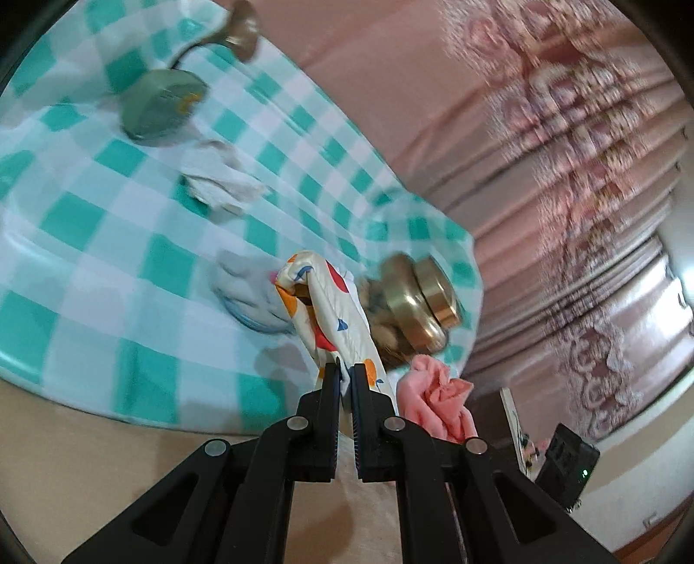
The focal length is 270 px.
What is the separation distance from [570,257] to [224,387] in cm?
129.3

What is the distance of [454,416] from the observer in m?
0.200

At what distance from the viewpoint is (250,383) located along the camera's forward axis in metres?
0.231

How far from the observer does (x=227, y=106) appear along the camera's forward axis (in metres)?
0.362

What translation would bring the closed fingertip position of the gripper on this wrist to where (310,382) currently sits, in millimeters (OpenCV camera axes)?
(-36, 60, 165)

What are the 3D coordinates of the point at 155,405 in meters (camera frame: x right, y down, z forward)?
(-0.136, 0.077, 0.149)

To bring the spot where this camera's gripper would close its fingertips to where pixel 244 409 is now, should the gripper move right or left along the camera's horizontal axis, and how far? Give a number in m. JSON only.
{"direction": "left", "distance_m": 0.086}

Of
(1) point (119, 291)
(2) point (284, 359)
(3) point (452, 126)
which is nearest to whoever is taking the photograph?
(1) point (119, 291)

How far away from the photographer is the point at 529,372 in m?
1.485

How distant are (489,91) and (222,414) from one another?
814 mm

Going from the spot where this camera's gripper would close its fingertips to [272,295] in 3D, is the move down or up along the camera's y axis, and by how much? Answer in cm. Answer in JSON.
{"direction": "up", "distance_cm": 3.9}

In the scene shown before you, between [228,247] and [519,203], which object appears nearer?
[228,247]

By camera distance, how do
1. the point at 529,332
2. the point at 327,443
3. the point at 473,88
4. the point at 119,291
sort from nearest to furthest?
the point at 327,443
the point at 119,291
the point at 473,88
the point at 529,332

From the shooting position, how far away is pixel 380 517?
0.250 metres

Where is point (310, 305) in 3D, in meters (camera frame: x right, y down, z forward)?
(-0.014, 0.003, 0.115)

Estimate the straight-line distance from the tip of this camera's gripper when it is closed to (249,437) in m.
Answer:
0.137

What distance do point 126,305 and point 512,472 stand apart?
0.807 feet

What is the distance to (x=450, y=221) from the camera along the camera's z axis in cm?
54.0

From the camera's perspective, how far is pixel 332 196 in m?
0.597

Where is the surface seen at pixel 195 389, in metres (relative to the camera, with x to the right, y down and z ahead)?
(-0.118, 0.073, 0.184)

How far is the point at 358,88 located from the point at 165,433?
2.198ft

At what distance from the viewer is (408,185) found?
0.695m

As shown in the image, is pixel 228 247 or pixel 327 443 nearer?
pixel 327 443

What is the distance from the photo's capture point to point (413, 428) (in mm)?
75

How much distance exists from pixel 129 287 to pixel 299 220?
331 millimetres

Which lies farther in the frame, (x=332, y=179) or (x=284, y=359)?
(x=332, y=179)

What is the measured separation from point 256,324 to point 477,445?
0.765 ft
